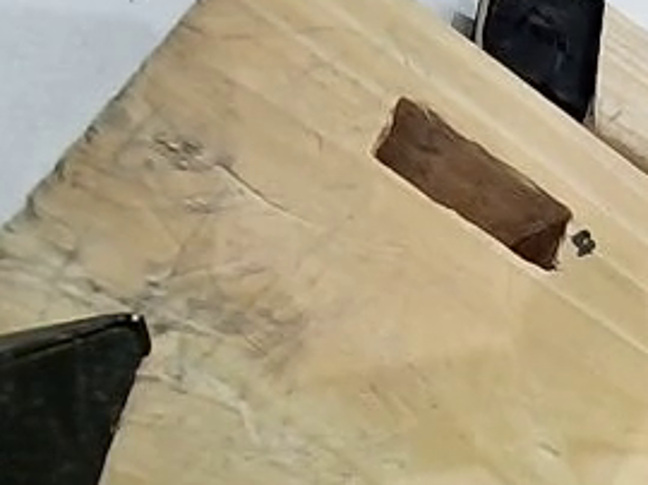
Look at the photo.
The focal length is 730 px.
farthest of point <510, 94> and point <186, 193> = point <510, 94>
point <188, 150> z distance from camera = 11.6 centimetres
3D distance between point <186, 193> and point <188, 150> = 0.7 centimetres
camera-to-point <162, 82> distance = 12.0 centimetres
